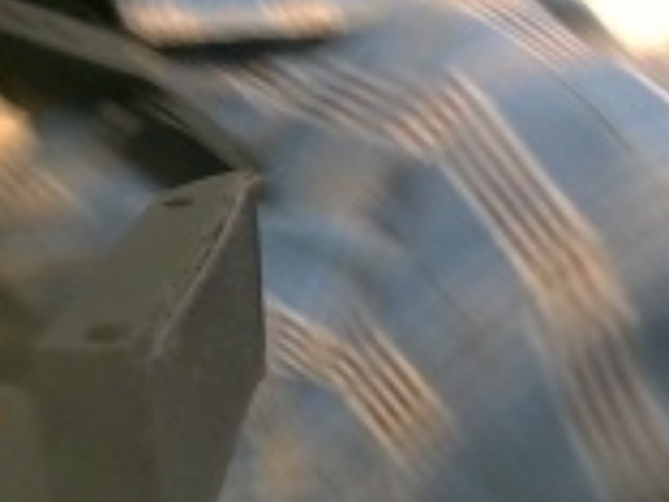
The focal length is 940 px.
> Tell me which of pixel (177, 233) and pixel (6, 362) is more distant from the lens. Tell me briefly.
Pixel (6, 362) lies farther out.
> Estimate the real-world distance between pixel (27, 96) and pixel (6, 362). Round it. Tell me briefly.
Around 7 centimeters.
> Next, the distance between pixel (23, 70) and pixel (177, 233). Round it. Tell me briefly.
Estimated: 14 centimeters.
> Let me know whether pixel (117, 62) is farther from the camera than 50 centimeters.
no
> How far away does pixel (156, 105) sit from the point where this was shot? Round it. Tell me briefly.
22 centimeters.
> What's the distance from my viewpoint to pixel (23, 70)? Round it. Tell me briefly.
Pixel (23, 70) sits about 21 centimeters away.
